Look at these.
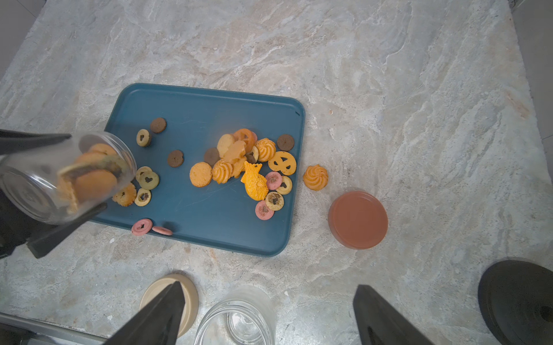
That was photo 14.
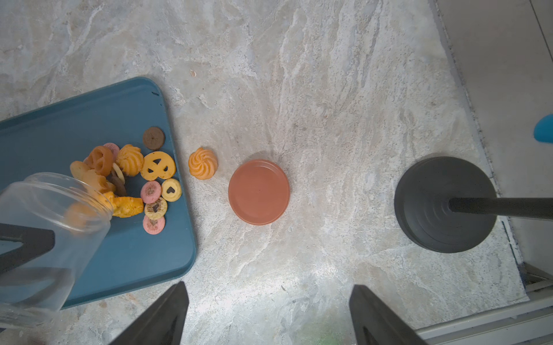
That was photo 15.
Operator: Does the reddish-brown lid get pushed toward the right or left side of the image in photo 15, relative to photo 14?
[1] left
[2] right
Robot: [1]
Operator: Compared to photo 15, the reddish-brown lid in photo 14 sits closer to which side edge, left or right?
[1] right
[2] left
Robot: [1]
